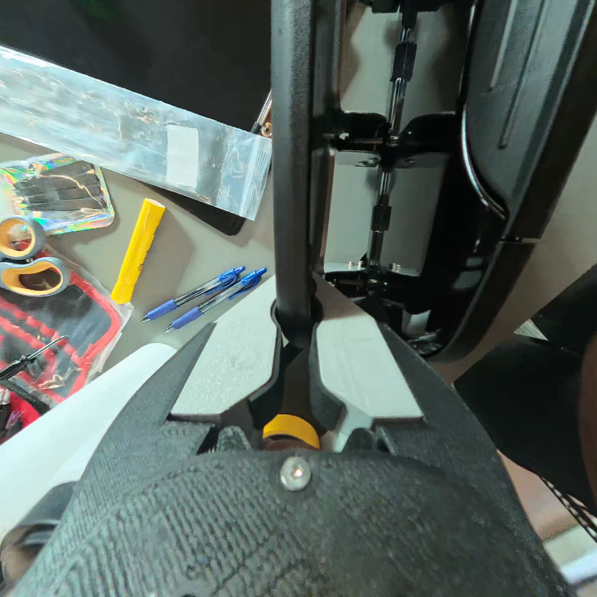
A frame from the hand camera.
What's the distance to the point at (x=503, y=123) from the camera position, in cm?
8.5 centimeters.
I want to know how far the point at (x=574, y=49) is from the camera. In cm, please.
6.5 centimeters.
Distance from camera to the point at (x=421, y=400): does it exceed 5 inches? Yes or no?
No.
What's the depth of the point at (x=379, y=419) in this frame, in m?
0.063 meters.
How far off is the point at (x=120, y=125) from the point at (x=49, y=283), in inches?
7.5 inches.
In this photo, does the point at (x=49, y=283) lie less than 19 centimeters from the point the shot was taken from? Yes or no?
No.
